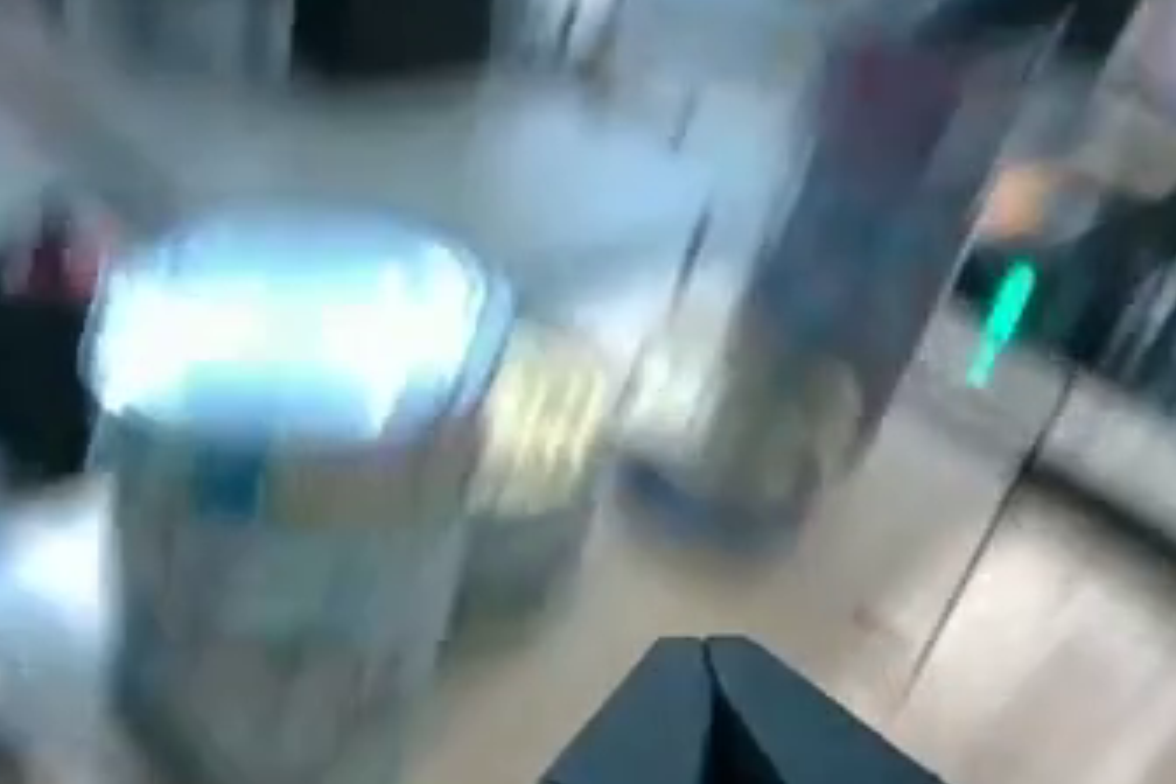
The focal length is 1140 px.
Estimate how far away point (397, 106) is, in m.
3.44
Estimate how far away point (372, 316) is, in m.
0.25
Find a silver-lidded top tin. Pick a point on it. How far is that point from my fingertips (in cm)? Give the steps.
Where the fingertips would meet: at (713, 696), depth ≈ 11.0 cm
Silver-lidded top tin: at (302, 327), depth ≈ 24.5 cm
Ahead = object depth - fingertip depth = 24.5 - 11.0 = 13.5 cm
Right of the fingertips ≈ -7.6 cm
Down from the fingertips ≈ -5.6 cm
Total distance = √(ahead² + right² + down²) = √(13.5² + (-7.6)² + (-5.6)²) = 16.5 cm
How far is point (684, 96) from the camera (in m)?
4.02
